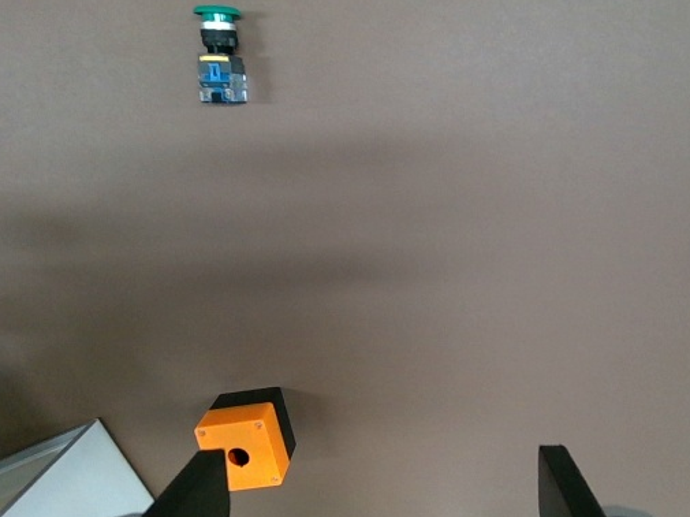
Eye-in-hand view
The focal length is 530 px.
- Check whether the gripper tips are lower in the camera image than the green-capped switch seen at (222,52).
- yes
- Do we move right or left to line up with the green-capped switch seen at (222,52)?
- left
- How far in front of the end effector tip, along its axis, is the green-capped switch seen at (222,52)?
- roughly 12.6 in
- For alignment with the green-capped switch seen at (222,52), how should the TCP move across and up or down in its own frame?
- 6.2 in left; 8.2 in up
